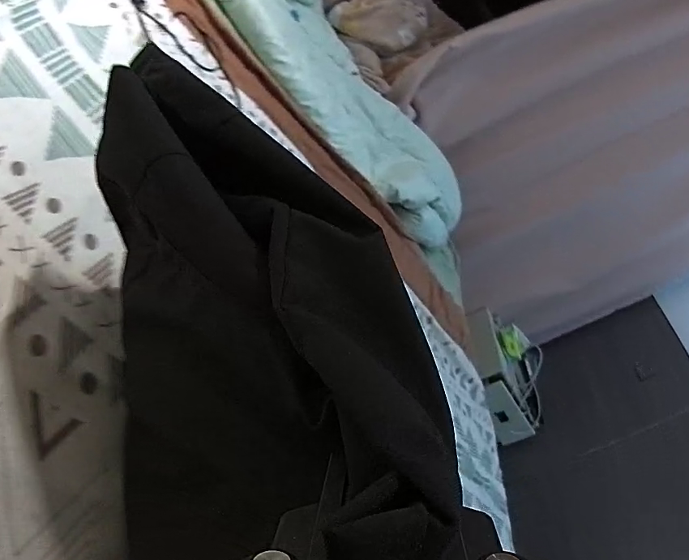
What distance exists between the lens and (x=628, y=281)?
76.95 inches

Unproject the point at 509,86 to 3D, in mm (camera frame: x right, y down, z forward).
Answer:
(532, -657, 1521)

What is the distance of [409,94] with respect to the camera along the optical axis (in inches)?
59.21

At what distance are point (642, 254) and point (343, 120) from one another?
145.0 centimetres

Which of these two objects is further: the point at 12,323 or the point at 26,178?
the point at 26,178

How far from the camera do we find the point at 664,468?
4.914ft

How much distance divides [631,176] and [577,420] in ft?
3.352

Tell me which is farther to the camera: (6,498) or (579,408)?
(579,408)

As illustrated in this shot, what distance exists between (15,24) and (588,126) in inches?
68.12

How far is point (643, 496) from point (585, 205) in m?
1.127

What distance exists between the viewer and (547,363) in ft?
7.072

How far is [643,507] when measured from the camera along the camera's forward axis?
144.2cm

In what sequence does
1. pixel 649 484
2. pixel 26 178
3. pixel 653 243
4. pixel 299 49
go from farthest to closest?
1. pixel 653 243
2. pixel 649 484
3. pixel 299 49
4. pixel 26 178

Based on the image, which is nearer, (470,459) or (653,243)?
(470,459)

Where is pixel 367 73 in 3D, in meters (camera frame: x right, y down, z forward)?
(0.062, -0.640, 1.457)

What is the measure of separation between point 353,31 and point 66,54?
1129 millimetres

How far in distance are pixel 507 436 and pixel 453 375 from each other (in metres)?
1.018

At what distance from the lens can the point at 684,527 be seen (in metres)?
1.294

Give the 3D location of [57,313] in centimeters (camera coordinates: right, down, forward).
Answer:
(-21.0, 1.8, 32.3)

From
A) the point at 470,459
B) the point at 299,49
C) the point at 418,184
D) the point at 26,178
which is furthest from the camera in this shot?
the point at 418,184

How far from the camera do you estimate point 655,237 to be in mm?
1805

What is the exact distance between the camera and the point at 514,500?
1.766 metres

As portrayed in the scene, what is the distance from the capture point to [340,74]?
128.9 cm
